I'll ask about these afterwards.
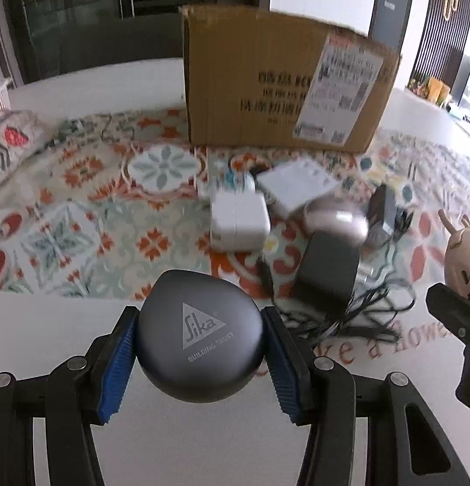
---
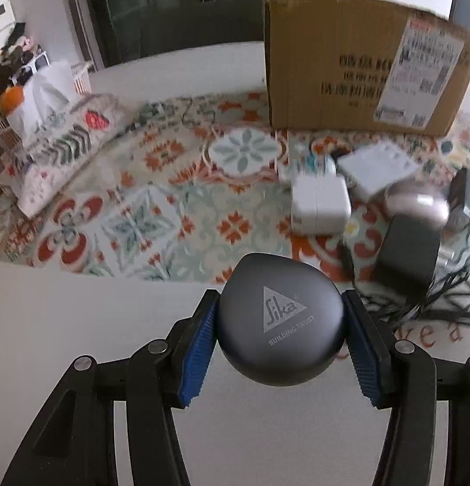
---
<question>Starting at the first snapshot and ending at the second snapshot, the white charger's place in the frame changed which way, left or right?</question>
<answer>Right</answer>
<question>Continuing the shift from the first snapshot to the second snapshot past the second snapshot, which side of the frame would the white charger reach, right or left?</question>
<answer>Right</answer>
